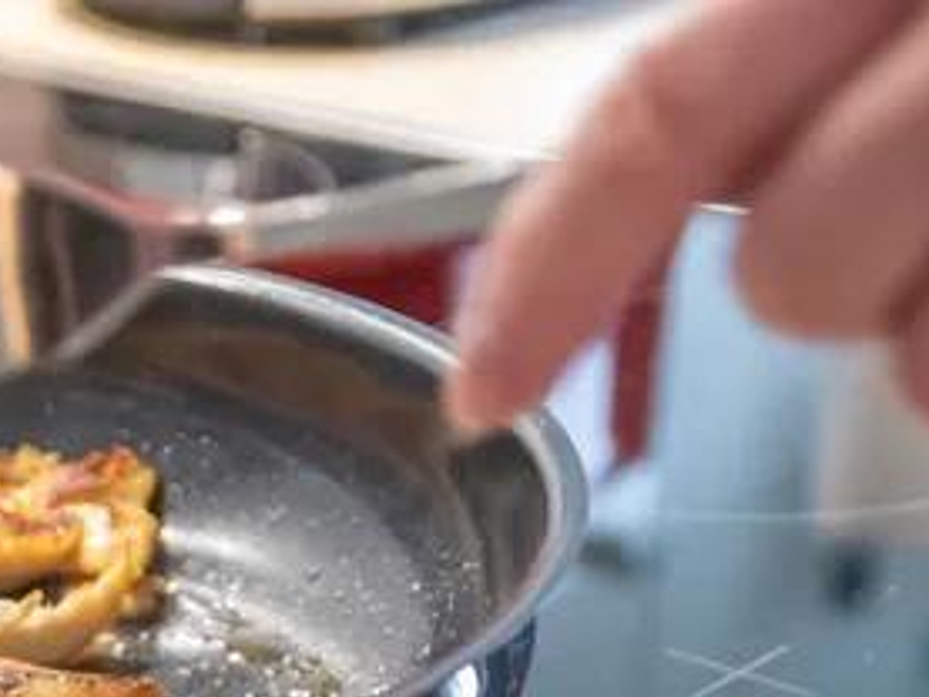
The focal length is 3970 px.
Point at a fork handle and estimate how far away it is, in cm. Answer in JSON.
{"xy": [373, 212], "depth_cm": 76.6}
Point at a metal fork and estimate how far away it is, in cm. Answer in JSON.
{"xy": [25, 269], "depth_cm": 60.0}
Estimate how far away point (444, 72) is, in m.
0.873
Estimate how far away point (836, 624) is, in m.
0.607
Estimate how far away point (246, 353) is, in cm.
64.9
